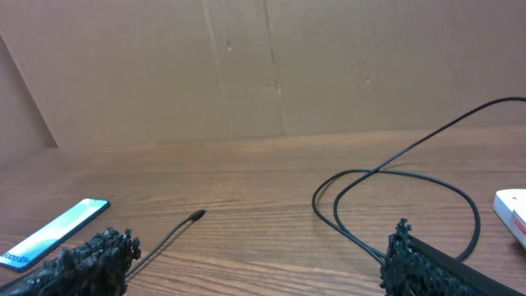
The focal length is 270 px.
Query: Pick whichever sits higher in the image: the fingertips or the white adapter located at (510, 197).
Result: the white adapter located at (510, 197)
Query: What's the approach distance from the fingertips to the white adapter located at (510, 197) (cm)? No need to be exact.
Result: about 19 cm
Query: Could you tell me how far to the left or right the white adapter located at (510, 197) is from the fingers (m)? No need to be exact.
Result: right 0.29 m
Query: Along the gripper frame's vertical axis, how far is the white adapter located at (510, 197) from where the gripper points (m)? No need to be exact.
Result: down 0.11 m
